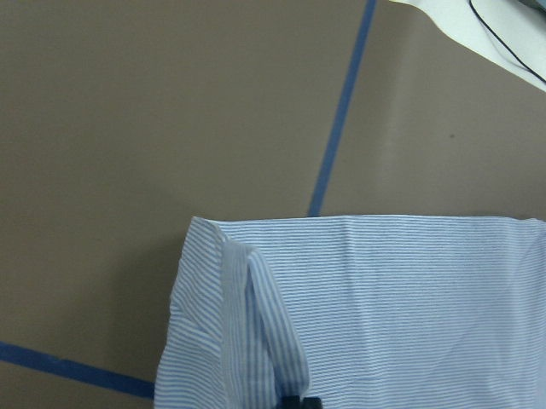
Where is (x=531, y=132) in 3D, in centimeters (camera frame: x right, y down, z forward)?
(29.8, -8.6, 45.8)

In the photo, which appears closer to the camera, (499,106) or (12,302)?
(12,302)

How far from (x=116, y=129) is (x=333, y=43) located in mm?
225

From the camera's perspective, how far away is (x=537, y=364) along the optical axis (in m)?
0.374

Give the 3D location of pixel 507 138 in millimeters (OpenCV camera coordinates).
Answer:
(261, -77, 442)

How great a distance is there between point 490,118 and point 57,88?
1.408 ft

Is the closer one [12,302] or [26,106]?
[12,302]

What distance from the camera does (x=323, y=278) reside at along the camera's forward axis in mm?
318

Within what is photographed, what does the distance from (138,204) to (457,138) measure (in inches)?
12.85

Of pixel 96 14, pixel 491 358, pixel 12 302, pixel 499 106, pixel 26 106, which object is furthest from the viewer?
pixel 499 106

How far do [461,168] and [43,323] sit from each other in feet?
1.288

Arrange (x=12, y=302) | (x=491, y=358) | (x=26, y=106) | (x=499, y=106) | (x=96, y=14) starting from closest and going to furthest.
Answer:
(x=12, y=302) → (x=26, y=106) → (x=96, y=14) → (x=491, y=358) → (x=499, y=106)

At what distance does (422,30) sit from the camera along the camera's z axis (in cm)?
43.6

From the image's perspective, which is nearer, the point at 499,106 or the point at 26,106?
the point at 26,106

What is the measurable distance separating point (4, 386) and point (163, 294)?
10.8 centimetres

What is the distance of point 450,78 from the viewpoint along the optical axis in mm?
434

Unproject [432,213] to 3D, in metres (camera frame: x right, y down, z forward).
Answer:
(0.154, 0.006, 0.382)

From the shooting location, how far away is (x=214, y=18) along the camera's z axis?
1.154 feet

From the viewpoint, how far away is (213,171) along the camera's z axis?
0.319m

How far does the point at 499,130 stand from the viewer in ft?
1.448

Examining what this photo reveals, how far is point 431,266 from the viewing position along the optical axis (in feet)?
1.181

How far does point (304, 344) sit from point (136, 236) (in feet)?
0.482

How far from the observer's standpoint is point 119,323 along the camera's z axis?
272 mm
